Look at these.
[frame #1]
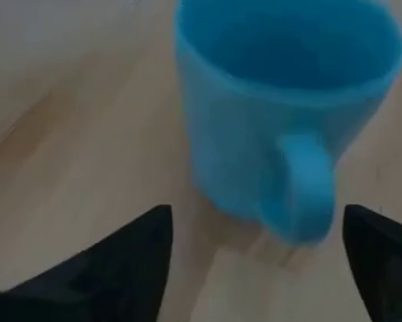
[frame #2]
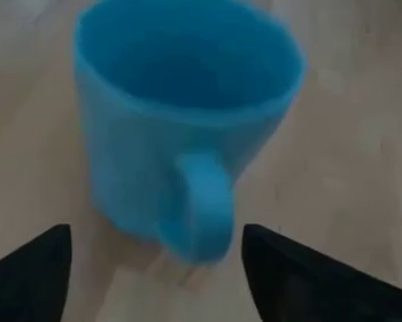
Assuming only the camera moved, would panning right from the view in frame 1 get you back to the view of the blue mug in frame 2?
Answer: yes
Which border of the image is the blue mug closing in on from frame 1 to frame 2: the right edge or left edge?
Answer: left edge
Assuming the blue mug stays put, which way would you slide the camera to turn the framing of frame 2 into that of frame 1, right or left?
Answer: left
